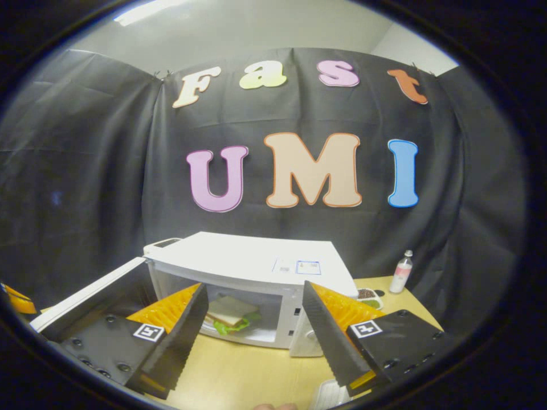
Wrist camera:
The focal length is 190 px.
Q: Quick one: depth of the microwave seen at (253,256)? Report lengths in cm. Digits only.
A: 39.3
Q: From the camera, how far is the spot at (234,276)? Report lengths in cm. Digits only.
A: 28.6
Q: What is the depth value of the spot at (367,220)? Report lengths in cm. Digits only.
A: 66.9
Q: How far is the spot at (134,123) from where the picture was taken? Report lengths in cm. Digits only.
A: 72.5
